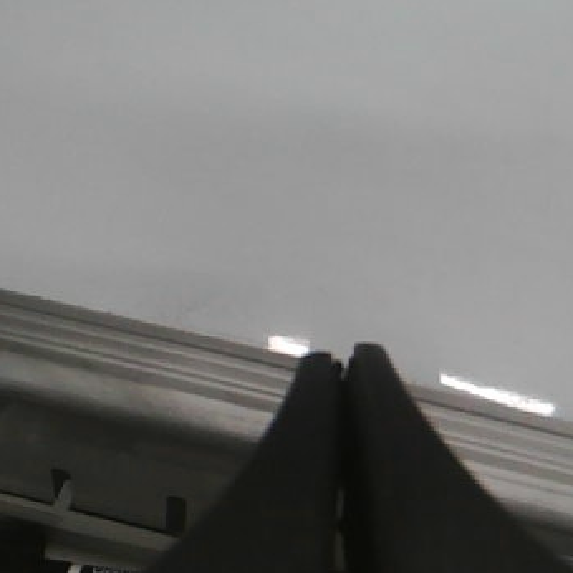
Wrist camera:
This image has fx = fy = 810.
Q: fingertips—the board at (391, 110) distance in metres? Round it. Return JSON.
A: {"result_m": 0.08}
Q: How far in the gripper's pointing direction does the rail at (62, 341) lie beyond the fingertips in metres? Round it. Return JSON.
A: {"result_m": 0.06}
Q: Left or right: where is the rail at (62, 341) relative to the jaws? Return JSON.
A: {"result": "left"}
